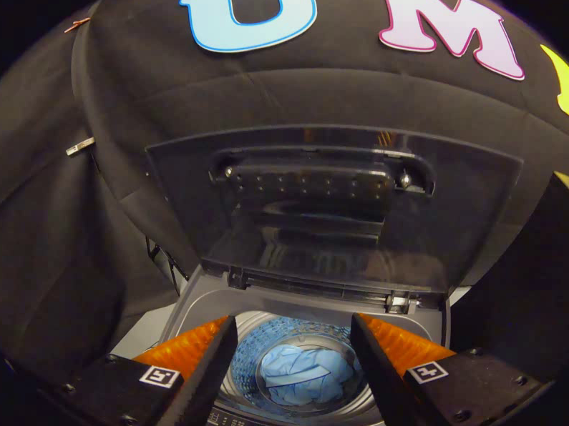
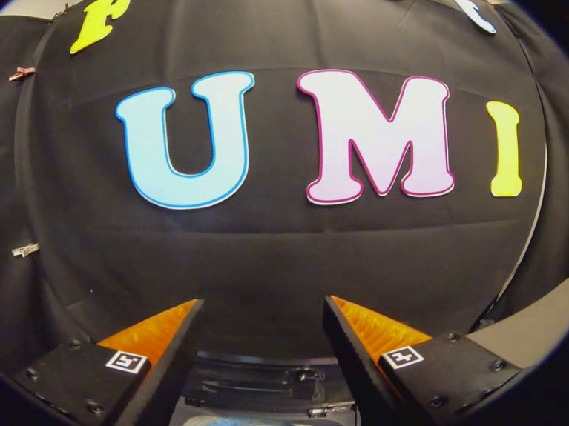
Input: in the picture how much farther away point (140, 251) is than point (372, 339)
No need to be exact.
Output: About 40 cm.
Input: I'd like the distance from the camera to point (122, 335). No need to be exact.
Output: That's 8 cm.
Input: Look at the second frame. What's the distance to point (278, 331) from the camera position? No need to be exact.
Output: Point (278, 331) sits about 54 cm away.
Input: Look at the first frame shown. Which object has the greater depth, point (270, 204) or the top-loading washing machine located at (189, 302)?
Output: The top-loading washing machine located at (189, 302) lies farther out.
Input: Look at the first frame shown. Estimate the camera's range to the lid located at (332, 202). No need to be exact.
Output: I'd say 19 cm.
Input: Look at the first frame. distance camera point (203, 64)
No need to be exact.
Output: The depth is 39 cm.
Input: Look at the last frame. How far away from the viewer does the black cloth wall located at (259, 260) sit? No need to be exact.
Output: It's about 49 cm away.
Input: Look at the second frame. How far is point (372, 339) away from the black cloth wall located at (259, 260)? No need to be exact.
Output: 41 cm
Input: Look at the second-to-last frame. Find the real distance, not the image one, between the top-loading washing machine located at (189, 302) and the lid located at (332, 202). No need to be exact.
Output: It comes to 26 cm.
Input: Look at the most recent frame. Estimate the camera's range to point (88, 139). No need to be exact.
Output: Around 43 cm.
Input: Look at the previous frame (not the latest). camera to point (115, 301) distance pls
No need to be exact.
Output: That's 86 cm.
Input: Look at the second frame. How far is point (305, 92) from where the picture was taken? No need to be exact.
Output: Close to 41 cm.
